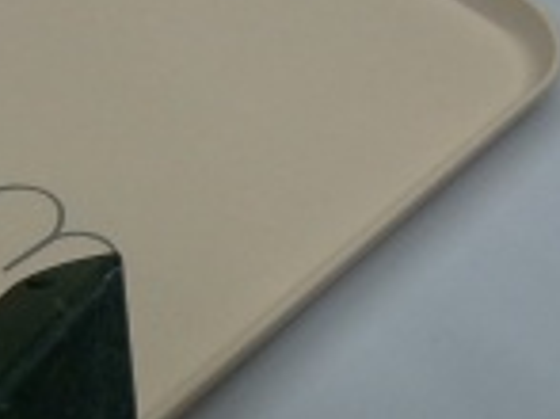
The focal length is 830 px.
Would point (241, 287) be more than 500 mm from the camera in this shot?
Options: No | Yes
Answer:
No
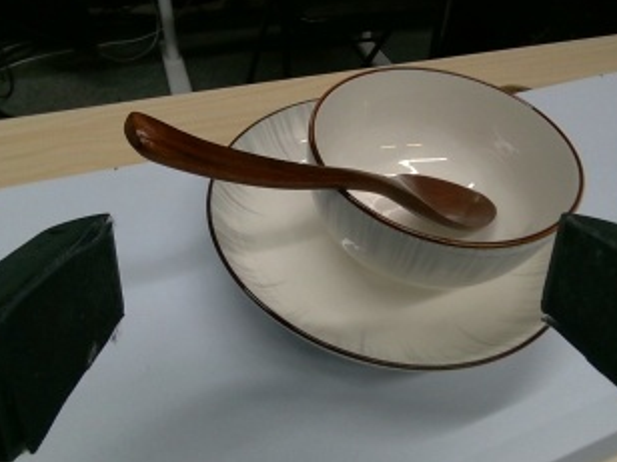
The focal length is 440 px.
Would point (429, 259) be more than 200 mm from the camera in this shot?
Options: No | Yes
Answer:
No
